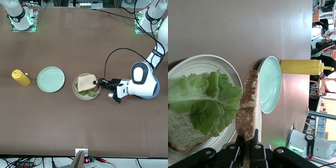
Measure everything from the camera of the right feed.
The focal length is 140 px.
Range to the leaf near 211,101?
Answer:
Approx. 21.9 centimeters
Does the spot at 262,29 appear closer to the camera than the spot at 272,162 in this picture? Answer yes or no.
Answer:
No
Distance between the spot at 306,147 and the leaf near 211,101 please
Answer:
Approx. 78.0 centimeters
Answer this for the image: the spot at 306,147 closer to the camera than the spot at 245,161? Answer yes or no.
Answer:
No
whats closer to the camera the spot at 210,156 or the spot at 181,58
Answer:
The spot at 210,156
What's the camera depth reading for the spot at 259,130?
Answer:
Approx. 17.7 centimeters
